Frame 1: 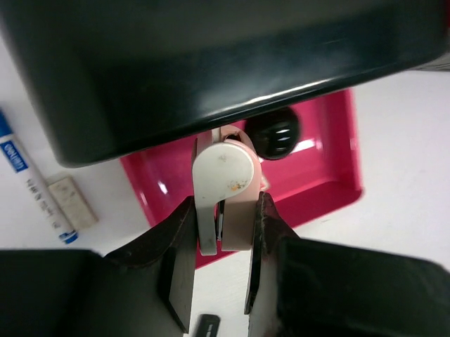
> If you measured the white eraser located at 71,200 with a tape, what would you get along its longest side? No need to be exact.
About 53 millimetres.
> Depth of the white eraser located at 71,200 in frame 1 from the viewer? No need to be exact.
About 259 millimetres.
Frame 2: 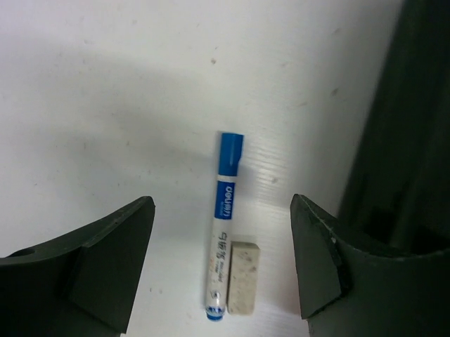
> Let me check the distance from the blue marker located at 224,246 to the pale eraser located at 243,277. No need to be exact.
About 30 millimetres.
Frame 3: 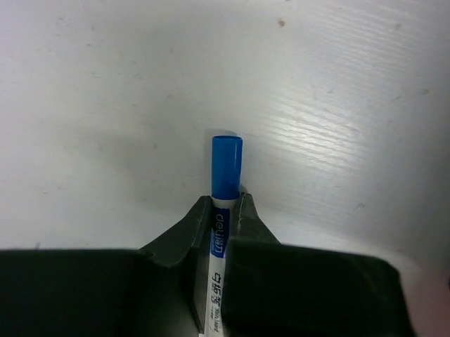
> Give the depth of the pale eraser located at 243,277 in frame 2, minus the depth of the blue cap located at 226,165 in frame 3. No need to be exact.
75 millimetres.
